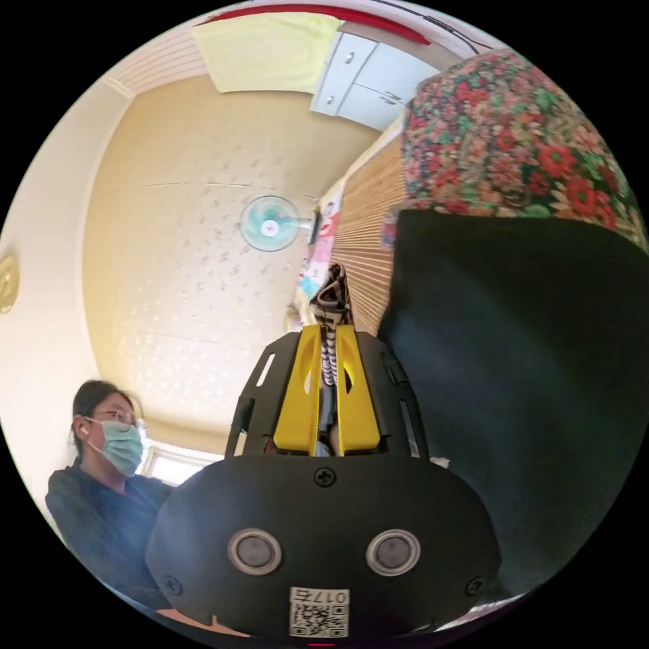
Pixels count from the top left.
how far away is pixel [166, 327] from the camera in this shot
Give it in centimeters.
It's roughly 152.4 cm from the lens.
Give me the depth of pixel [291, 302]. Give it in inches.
Looks like 67.0 in.
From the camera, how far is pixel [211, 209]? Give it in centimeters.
About 124.3 cm from the camera.
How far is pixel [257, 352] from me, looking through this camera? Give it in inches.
Its depth is about 71.8 in.
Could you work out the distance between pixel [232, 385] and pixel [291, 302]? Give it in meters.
I get 1.131 m.
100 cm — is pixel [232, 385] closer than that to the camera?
No
